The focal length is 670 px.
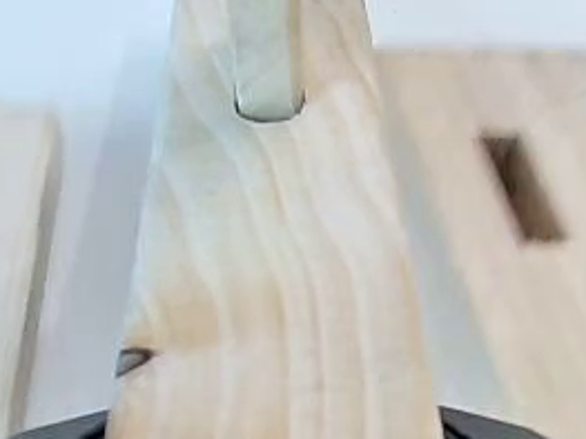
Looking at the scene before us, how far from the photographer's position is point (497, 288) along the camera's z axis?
6.31 inches

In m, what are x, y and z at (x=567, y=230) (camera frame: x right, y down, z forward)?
(0.070, 0.004, 0.180)

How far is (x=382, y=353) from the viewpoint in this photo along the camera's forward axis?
91mm

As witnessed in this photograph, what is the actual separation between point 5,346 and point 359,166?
80 mm

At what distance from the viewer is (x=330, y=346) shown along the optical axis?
0.303 feet

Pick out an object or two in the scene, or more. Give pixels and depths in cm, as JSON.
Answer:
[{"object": "stool leg", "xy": [277, 357], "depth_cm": 9.1}]

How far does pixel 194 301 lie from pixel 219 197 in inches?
0.87

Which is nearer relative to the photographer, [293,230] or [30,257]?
[293,230]

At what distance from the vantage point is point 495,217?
179 mm

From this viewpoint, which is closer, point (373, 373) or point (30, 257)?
point (373, 373)

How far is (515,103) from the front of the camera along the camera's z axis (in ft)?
0.711

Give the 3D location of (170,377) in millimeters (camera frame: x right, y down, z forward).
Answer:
(-16, 21, 87)

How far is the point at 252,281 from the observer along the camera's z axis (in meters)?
0.101

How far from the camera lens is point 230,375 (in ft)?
0.289

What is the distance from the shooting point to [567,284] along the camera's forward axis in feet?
0.541

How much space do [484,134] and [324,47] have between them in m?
0.077

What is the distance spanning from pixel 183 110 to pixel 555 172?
115 millimetres
